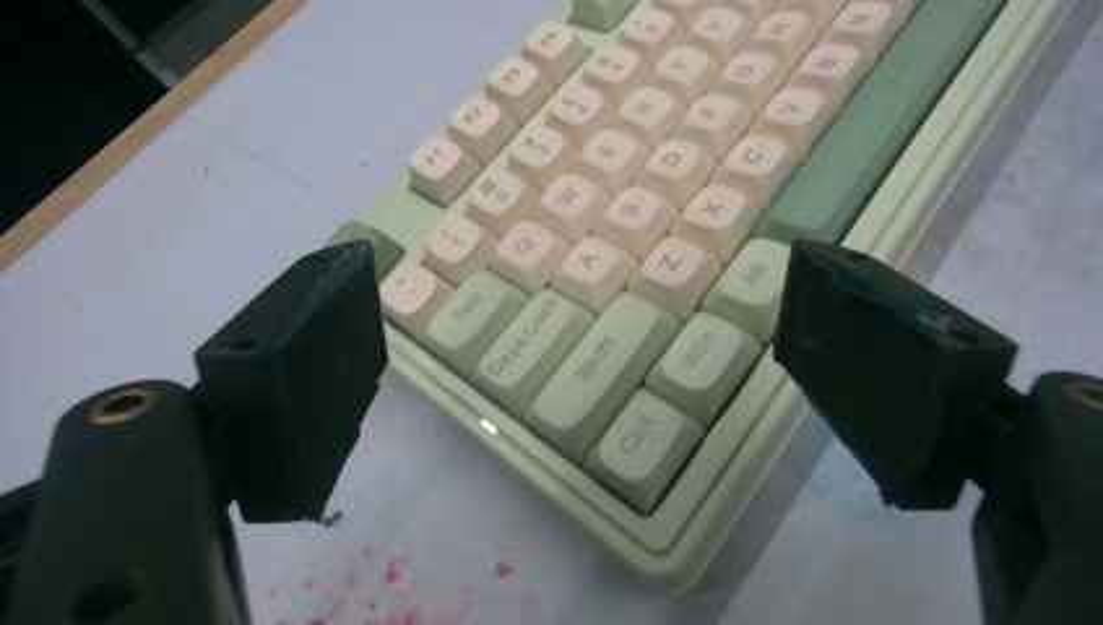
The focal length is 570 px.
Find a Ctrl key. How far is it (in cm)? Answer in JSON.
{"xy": [641, 451], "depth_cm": 11.8}
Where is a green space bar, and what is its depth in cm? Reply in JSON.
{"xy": [818, 207], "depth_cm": 13.5}
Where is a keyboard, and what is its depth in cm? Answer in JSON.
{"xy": [690, 134], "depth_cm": 15.8}
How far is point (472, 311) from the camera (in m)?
0.148
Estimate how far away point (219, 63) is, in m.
0.401
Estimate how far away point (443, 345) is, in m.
0.145
